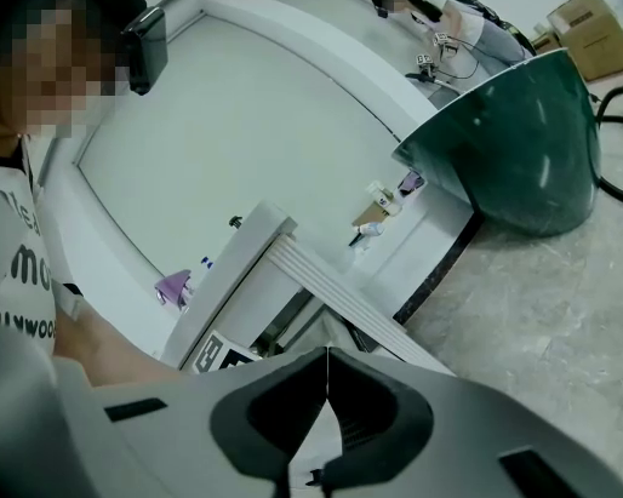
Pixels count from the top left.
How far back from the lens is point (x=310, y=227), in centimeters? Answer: 96.0 cm
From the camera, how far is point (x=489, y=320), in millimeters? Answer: 469 mm
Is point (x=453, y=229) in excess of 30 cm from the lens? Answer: yes
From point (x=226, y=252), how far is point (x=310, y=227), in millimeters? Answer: 708 mm
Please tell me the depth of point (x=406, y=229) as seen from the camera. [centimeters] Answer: 78.6 cm
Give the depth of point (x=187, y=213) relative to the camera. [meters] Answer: 0.916 m
